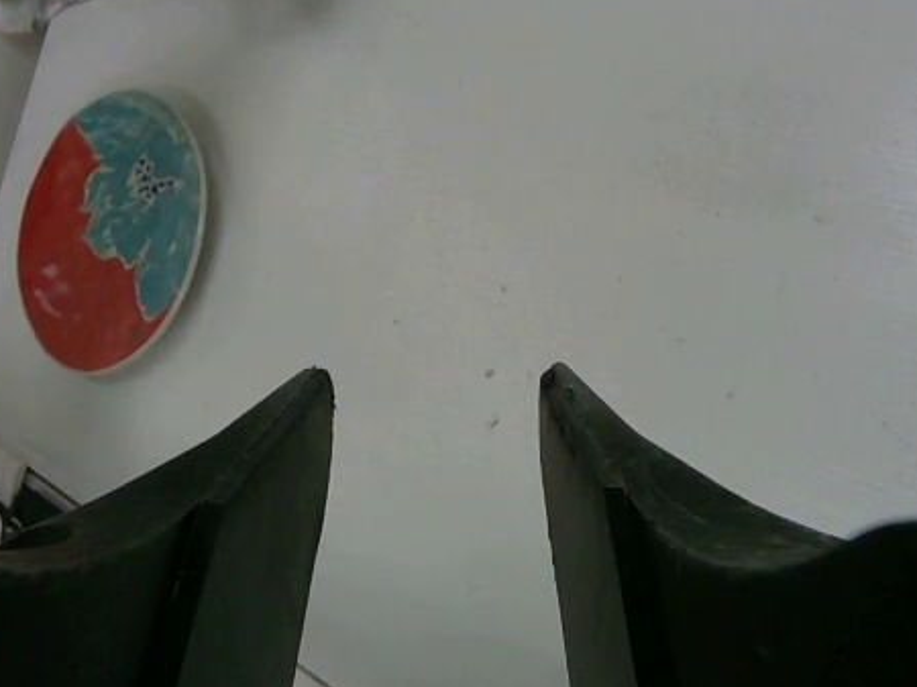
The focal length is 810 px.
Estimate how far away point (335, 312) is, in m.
0.500
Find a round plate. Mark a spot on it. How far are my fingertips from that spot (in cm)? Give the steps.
Where the fingertips would meet: pixel (433, 381), depth ≈ 14.9 cm
Round plate: pixel (113, 229), depth ≈ 61.0 cm
Forward = object depth - fingertip depth = 61.0 - 14.9 = 46.1 cm
Right of the fingertips ≈ -26.0 cm
Down from the fingertips ≈ -5.6 cm
Total distance = sqrt(forward^2 + right^2 + down^2) = sqrt(46.1^2 + (-26.0)^2 + (-5.6)^2) = 53.2 cm
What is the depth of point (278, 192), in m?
0.539
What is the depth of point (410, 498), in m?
0.455
